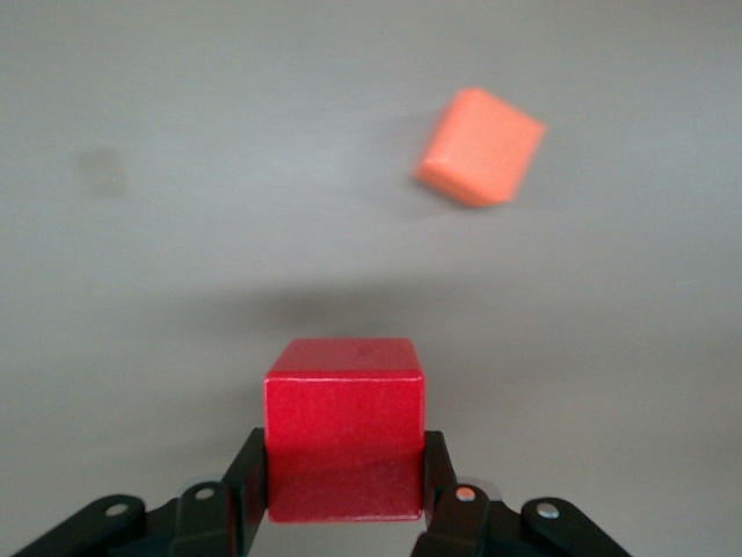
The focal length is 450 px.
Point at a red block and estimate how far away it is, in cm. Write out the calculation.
Location: (343, 397)
Opposite edges: (266, 430), (423, 430)
Size in the image = 423 - 266 = 157 px
Physical size ≈ 5.0 cm
Distance = focal length · physical size / size in the image = 450 · 5.0 / 157 = 14.3 cm
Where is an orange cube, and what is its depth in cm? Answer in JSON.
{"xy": [485, 142], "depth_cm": 25.2}
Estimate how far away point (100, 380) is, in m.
0.287
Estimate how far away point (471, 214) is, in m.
0.304
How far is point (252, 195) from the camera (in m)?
0.284
